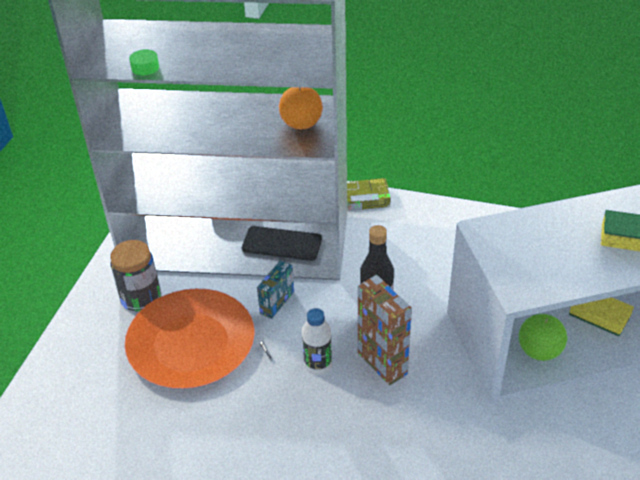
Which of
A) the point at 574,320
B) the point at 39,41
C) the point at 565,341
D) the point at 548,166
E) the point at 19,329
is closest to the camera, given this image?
the point at 565,341

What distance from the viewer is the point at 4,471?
4.615 feet

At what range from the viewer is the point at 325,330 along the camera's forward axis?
4.812 ft

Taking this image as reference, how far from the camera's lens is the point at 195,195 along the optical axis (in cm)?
165.2

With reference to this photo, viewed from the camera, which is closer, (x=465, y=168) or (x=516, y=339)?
(x=516, y=339)

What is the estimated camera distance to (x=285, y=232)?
5.819 ft

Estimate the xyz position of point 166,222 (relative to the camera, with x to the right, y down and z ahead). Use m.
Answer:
(-0.319, -0.036, 1.818)

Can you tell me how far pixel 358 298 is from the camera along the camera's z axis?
145.8 centimetres

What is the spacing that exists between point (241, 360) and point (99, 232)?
1598 millimetres

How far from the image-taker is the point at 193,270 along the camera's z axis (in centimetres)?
171.5

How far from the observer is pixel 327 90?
356.0 centimetres

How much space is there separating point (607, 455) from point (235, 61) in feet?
2.871

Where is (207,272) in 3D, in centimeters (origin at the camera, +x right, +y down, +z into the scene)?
(-22.0, 6.4, 171.1)

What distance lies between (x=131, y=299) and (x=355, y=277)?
1.397ft

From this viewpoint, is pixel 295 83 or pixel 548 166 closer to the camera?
pixel 295 83

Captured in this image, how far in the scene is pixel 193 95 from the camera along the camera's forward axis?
5.361 ft

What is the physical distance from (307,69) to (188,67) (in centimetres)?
19.6
